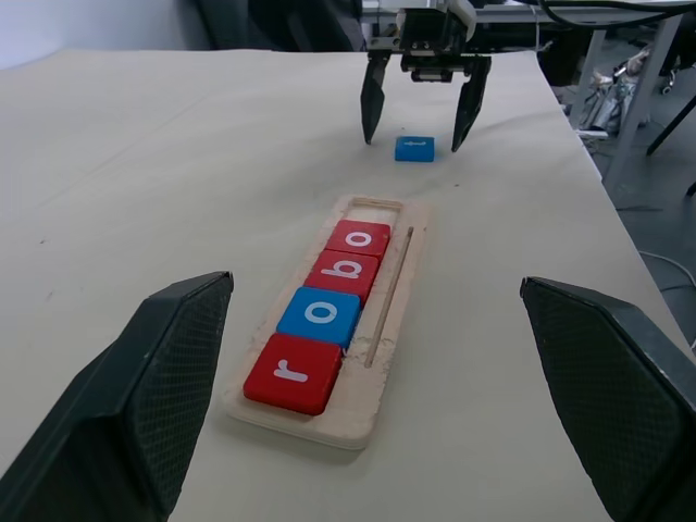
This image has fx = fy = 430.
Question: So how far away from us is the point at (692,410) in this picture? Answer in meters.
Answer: The camera is 0.05 m from the point at (692,410).

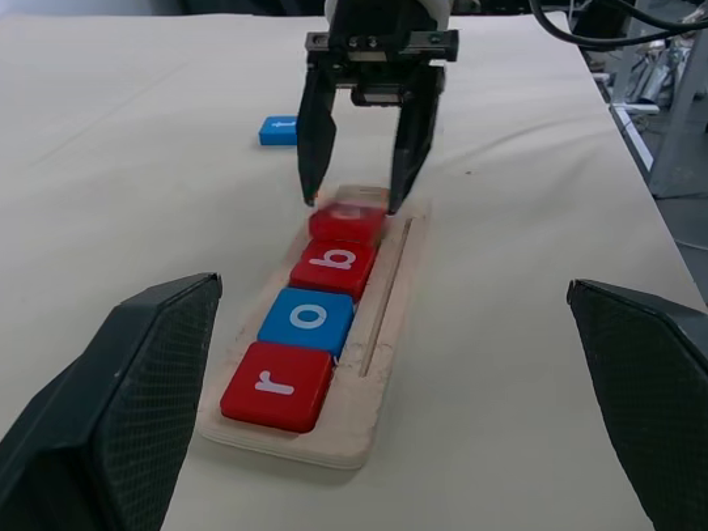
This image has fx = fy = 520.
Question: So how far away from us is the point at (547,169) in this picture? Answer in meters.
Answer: The camera is 0.29 m from the point at (547,169).

